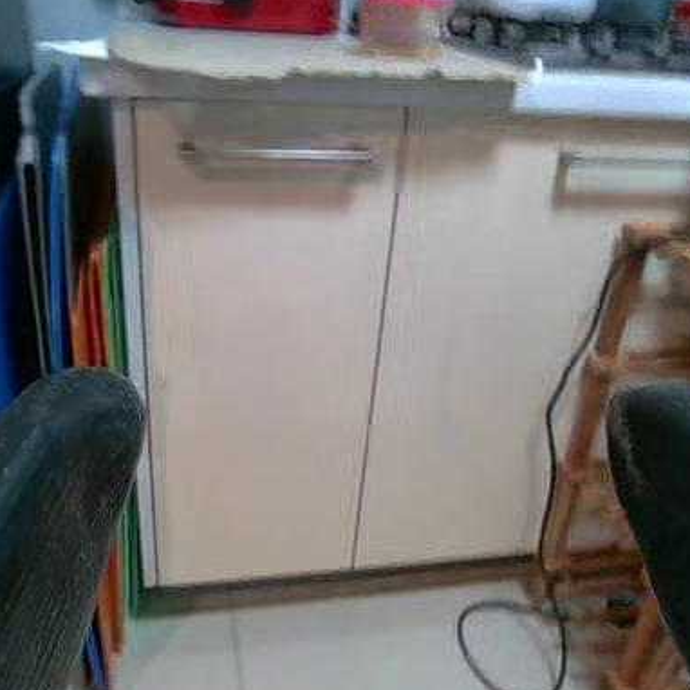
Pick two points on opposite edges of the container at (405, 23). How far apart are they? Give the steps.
Real span: about 10.1 cm
Opposite edges: (360, 16), (444, 30)
Span in the image = sqrt((444 - 360)^2 + (30 - 16)^2) = 85 px
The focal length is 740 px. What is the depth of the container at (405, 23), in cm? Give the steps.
Distance = focal length * real span / span in the image = 740 * 10.1 / 85 = 87.9 cm
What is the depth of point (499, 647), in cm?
113.1
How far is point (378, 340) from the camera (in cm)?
93.7
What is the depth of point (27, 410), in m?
0.082
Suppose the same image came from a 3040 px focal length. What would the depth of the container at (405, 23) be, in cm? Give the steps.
Distance = focal length * real span / span in the image = 3040 * 10.1 / 85 = 361.2 cm
